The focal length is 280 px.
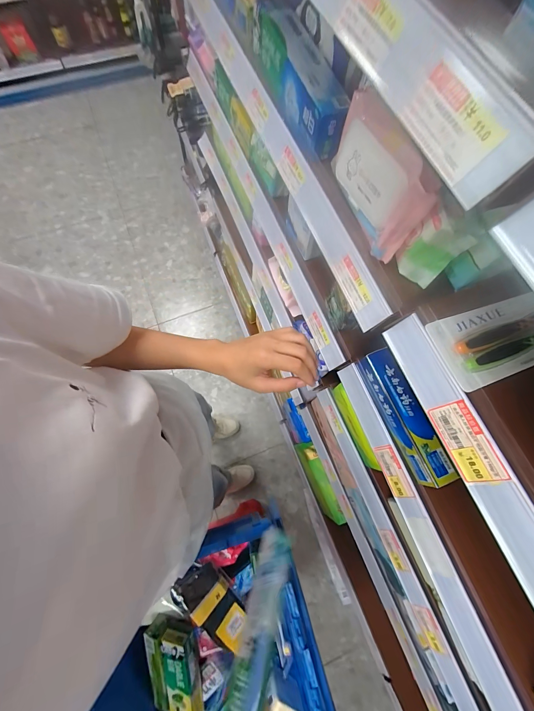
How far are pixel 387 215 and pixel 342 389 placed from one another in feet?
1.01

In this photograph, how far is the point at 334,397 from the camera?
0.56 metres

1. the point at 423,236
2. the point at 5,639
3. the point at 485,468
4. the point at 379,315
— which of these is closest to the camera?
the point at 5,639

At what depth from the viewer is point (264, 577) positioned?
37.6cm

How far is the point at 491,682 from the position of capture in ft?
1.26

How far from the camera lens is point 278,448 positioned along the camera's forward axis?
133.5cm

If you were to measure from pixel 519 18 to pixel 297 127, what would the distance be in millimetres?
273

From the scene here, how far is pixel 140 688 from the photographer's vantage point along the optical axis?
66.4cm

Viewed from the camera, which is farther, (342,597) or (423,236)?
(342,597)

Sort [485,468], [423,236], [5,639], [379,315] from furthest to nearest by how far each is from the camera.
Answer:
[379,315] > [423,236] > [485,468] > [5,639]

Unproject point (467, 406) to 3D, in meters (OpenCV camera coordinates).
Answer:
(0.172, 0.044, 0.242)

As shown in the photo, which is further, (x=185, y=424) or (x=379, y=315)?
(x=185, y=424)

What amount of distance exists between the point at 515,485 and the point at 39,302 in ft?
1.37

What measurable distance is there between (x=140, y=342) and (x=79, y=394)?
0.16m

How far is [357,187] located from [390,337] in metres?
0.16

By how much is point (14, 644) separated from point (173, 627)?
0.70 metres

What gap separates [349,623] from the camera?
1.14 metres

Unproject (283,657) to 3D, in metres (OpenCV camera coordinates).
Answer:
(0.041, 0.733, 0.685)

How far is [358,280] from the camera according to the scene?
0.32 m

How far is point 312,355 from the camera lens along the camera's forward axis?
1.152ft

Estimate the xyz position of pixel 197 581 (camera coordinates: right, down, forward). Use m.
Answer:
(-0.160, 0.523, 0.652)

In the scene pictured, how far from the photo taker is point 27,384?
18.3cm

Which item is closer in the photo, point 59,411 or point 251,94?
point 59,411
